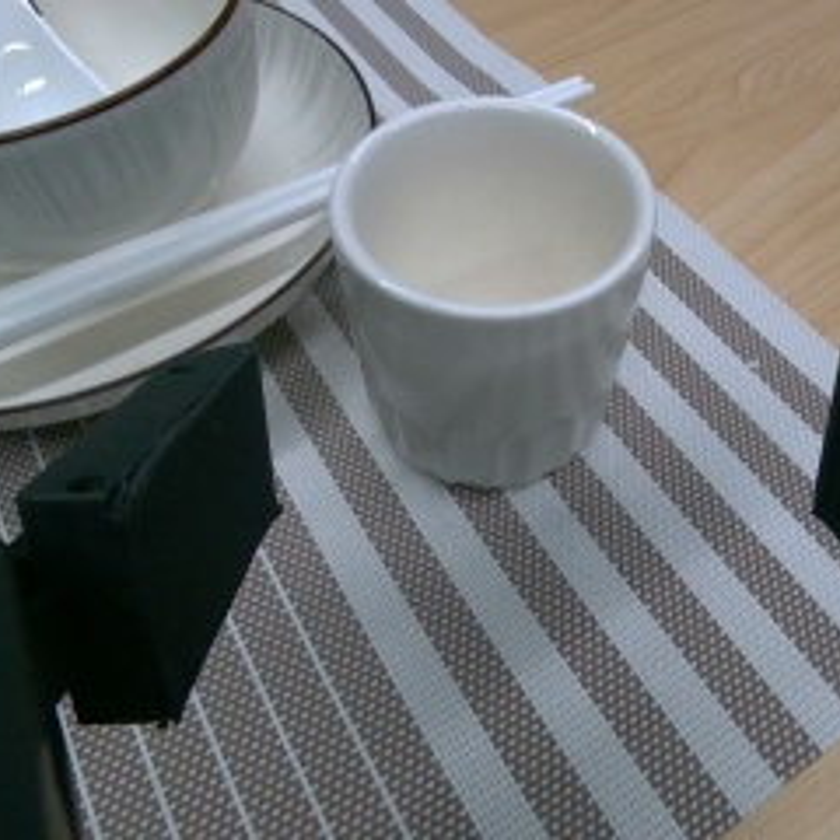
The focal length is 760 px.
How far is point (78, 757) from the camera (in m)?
0.154
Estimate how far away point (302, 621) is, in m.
0.171
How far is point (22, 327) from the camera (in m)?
0.170
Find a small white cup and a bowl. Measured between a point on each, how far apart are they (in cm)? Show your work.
Small white cup: at (491, 194), depth ≈ 17.4 cm
Bowl: at (12, 201), depth ≈ 15.9 cm
Gap across the image ≈ 10.1 cm
Depth gap = 17.4 - 15.9 = 1.5 cm
Distance = √(gap across the image² + depth gap²) = √(10.1² + 1.5²) = 10.2 cm
